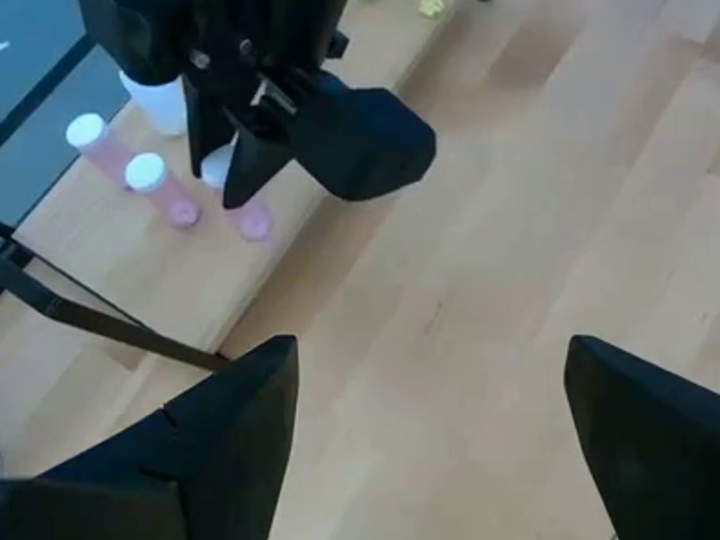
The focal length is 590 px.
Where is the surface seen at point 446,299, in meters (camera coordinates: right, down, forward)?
(0.062, 0.021, 0.424)

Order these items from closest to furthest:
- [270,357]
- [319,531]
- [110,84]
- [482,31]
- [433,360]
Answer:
[270,357] → [319,531] → [433,360] → [482,31] → [110,84]

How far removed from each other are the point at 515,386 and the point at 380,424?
0.09 metres

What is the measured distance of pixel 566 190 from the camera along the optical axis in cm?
44.1

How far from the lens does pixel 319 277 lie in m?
0.45

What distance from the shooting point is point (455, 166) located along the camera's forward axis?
46.6cm

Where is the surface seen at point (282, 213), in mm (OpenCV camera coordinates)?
(-55, -40, 425)

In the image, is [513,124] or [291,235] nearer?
[291,235]

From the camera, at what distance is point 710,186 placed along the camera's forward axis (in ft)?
1.38

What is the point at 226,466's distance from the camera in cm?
7.2

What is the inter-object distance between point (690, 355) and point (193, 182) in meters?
0.37

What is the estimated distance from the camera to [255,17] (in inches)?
9.18

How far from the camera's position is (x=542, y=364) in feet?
1.29

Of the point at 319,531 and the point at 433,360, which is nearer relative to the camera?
the point at 319,531

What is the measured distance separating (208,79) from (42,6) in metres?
2.25

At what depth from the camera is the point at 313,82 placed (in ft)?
0.83

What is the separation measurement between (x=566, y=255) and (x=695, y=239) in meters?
0.09

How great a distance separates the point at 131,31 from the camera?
21.3cm

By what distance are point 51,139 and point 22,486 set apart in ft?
6.61

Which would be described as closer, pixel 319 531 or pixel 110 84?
pixel 319 531

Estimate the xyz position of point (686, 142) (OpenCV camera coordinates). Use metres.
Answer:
(0.249, -0.097, 0.439)

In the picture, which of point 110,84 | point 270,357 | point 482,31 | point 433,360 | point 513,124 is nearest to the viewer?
point 270,357

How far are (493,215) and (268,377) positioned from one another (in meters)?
0.38
